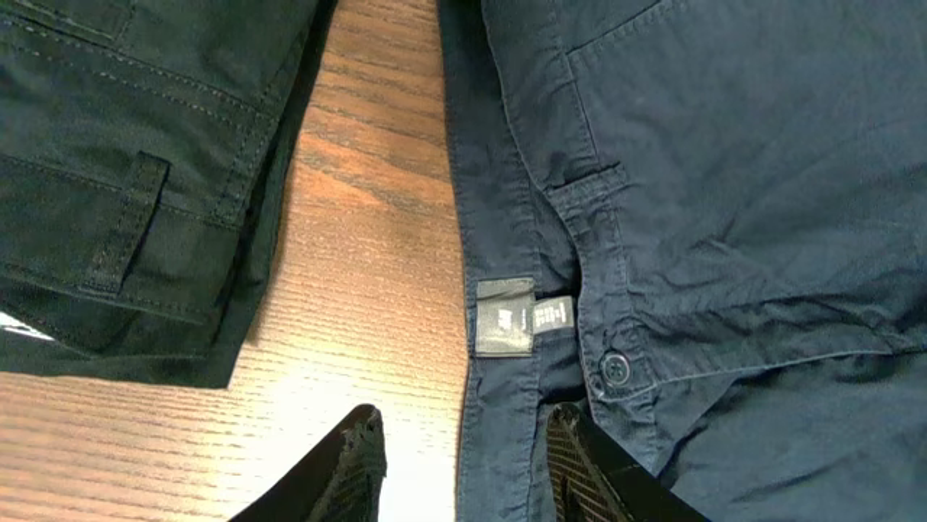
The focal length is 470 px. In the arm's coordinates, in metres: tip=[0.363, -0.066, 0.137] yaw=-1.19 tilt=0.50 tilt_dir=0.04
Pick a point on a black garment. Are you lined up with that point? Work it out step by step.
Black garment: pixel (155, 87)
Going straight down, the gripper lands at: (412, 331)
Gap right in the picture ≈ -0.099 m
Gap up in the picture ≈ 0.097 m
Picture right, in the arm's axes = (cos(yaw), sin(yaw)) = (cos(-1.19), sin(-1.19)) = (0.372, -0.928)
Picture up, in the arm's axes = (-sin(yaw), cos(yaw)) = (0.928, 0.372)
Move = gap right × picture right + gap up × picture up = -0.099 × (0.372, -0.928) + 0.097 × (0.928, 0.372) = (0.053, 0.128) m
Goal = tip + move = (0.363, -0.066) + (0.053, 0.128) = (0.416, 0.062) m
Length of the move = √(0.053² + 0.128²) = 0.139 m
Lined up (within 0.02 m)? 0.139 ≥ 0.02, so no
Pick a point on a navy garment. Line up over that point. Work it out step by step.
Navy garment: pixel (687, 135)
Going straight down, the gripper lands at: (412, 331)
Gap right in the picture ≈ 0.151 m
Gap up in the picture ≈ 0.108 m
Picture right, in the arm's axes = (cos(yaw), sin(yaw)) = (cos(-1.19), sin(-1.19)) = (0.372, -0.928)
Picture up, in the arm's axes = (-sin(yaw), cos(yaw)) = (0.928, 0.372)
Move = gap right × picture right + gap up × picture up = 0.151 × (0.372, -0.928) + 0.108 × (0.928, 0.372) = (0.156, -0.100) m
Goal = tip + move = (0.363, -0.066) + (0.156, -0.100) = (0.519, -0.166) m
Length of the move = √(0.156² + (-0.100)²) = 0.185 m
Lined up before moving (within 0.02 m)? 0.185 ≥ 0.02, so no
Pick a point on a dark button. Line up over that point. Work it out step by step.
Dark button: pixel (616, 369)
Going straight down, the gripper lands at: (412, 331)
Gap right in the picture ≈ 0.102 m
Gap up in the picture ≈ -0.018 m
Picture right, in the arm's axes = (cos(yaw), sin(yaw)) = (cos(-1.19), sin(-1.19)) = (0.372, -0.928)
Picture up, in the arm's axes = (-sin(yaw), cos(yaw)) = (0.928, 0.372)
Move = gap right × picture right + gap up × picture up = 0.102 × (0.372, -0.928) + (-0.018) × (0.928, 0.372) = (0.021, -0.101) m
Goal = tip + move = (0.363, -0.066) + (0.021, -0.101) = (0.384, -0.167) m
Length of the move = √(0.021² + (-0.101)²) = 0.103 m
Lined up before moving (within 0.02 m)? 0.103 ≥ 0.02, so no
